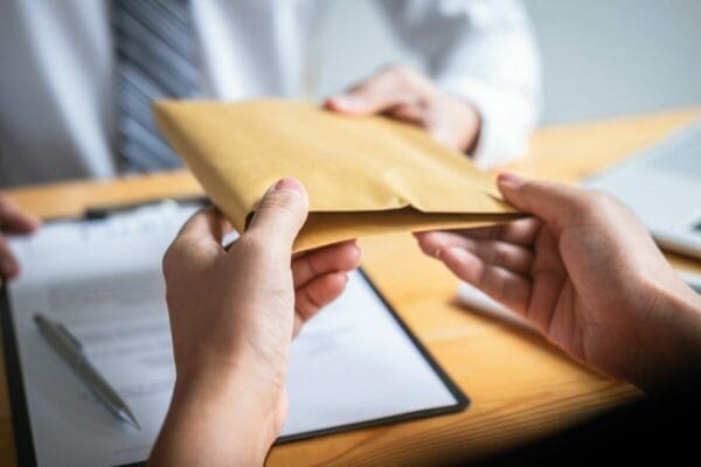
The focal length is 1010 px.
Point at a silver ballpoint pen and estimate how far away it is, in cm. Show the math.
Location: (84, 368)
Opposite edges: (37, 314), (138, 429)
Span in the image = sqrt((138 - 37)^2 + (429 - 314)^2) = 153 px
Physical span ≈ 11.0 cm
Depth = focal length * physical span / span in the image = 1010 * 11.0 / 153 = 72.6 cm
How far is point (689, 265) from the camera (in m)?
0.870
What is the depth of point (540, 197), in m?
0.799
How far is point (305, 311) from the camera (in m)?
0.773
